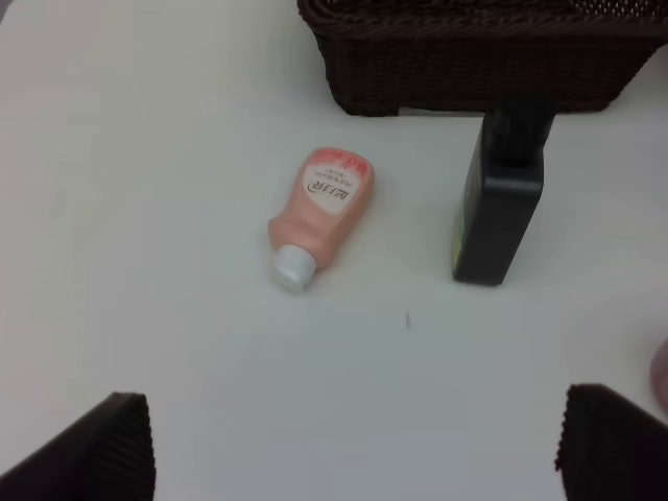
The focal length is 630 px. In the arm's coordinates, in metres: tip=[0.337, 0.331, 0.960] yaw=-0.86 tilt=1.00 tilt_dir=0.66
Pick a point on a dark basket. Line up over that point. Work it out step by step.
Dark basket: pixel (425, 54)
Spot straight below the gripper: below the image
Error right in the image ≈ 0.077 m
Error up in the image ≈ 0.340 m
Image right, in the arm's axes = (cos(yaw), sin(yaw)) = (cos(-0.86), sin(-0.86)) = (0.652, -0.758)
Image up, in the arm's axes = (-sin(yaw), cos(yaw)) = (0.758, 0.652)
Move = error right × image right + error up × image up = 0.077 × (0.652, -0.758) + 0.340 × (0.758, 0.652) = (0.308, 0.163) m
Target = tip + move = (0.337, 0.331) + (0.308, 0.163) = (0.645, 0.494) m
Length of the move = √(0.308² + 0.163²) = 0.348 m
Lined up before moving (within 0.02 m)? 0.348 ≥ 0.02, so no
